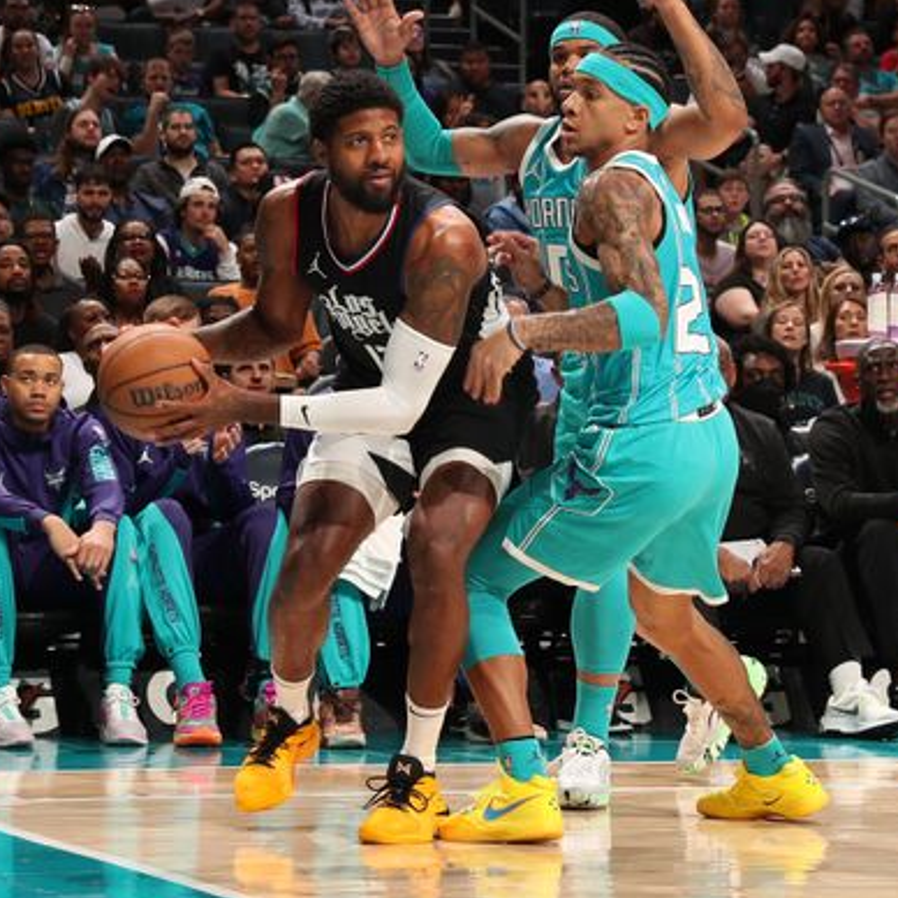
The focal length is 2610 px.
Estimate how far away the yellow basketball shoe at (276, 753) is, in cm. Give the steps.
Opposite edges: (297, 719), (251, 813)
Actual size across the view ~ 26.3 cm
Size in pixels = sqrt((297 - 251)**2 + (813 - 719)**2) = 105 px
Depth = focal length * actual size / size in pixels = 2610 * 26.3 / 105 = 653.7 cm
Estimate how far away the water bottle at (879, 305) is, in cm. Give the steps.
Opposite edges: (878, 273), (877, 338)
Actual size across the view ~ 28.4 cm
Size in pixels = sqrt((878 - 877)**2 + (338 - 273)**2) = 65 px
Depth = focal length * actual size / size in pixels = 2610 * 28.4 / 65 = 1140.4 cm
